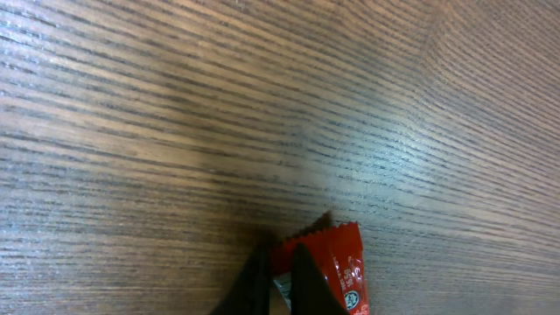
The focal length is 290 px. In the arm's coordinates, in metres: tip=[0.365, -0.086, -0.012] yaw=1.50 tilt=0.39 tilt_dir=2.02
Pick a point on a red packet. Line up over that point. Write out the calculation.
Red packet: at (335, 245)
Spot straight below the gripper: (278, 258)
Gap right in the picture ≈ 0.020 m
Gap up in the picture ≈ 0.002 m
Picture right, in the arm's axes = (cos(yaw), sin(yaw)) = (cos(1.50), sin(1.50)) = (0.071, 0.997)
Picture up, in the arm's axes = (-sin(yaw), cos(yaw)) = (-0.997, 0.071)
Move = gap right * picture right + gap up * picture up = 0.020 * (0.071, 0.997) + 0.002 * (-0.997, 0.071) = (-0.001, 0.020) m
Goal = tip + move = (0.365, -0.086) + (-0.001, 0.020) = (0.364, -0.066) m
Length of the move = sqrt((-0.001)^2 + 0.020^2) = 0.02002 m
Lined up before the move (within 0.02 m)? 0.02002 >= 0.02, so no
